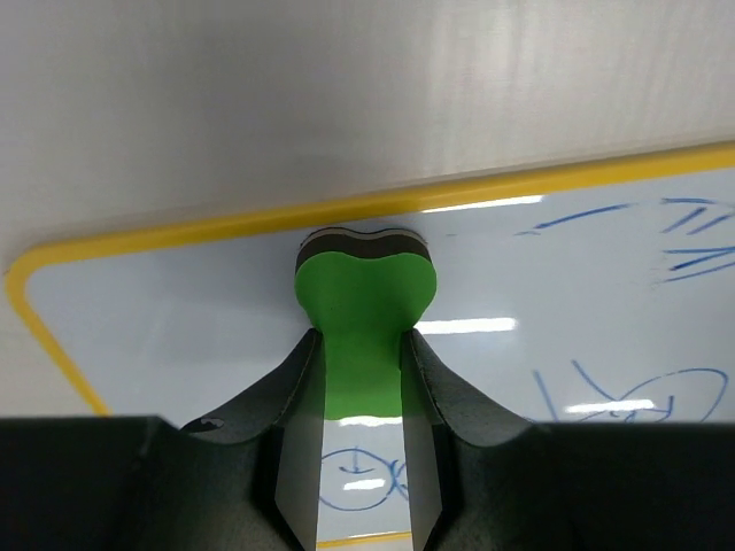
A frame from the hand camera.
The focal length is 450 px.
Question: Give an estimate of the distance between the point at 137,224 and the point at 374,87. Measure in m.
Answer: Straight line: 0.082 meters.

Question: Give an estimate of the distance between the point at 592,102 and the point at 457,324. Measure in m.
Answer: Straight line: 0.083 meters.

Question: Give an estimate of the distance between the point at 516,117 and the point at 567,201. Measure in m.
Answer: Straight line: 0.033 meters.

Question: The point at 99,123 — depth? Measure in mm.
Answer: Maybe 119 millimeters.

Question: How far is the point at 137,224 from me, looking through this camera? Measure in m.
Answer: Estimated at 0.137 meters.

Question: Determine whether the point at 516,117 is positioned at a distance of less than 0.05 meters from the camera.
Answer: no

